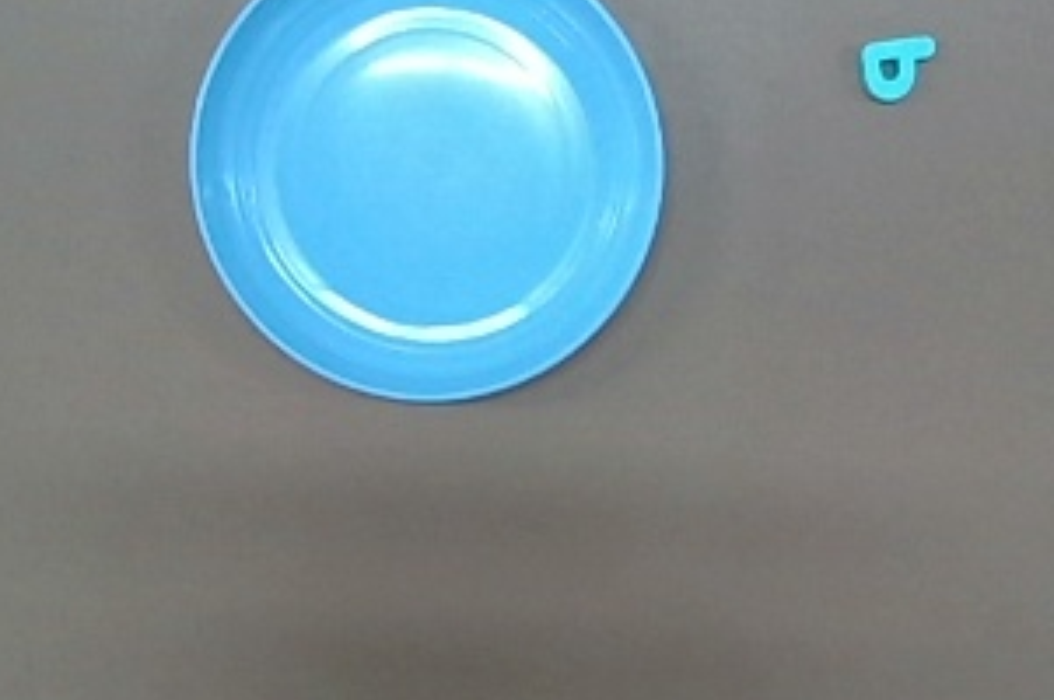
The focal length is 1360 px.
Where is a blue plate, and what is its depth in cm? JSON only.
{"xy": [428, 169], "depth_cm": 58.5}
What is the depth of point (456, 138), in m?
0.583
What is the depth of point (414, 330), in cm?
59.3
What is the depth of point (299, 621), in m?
0.621
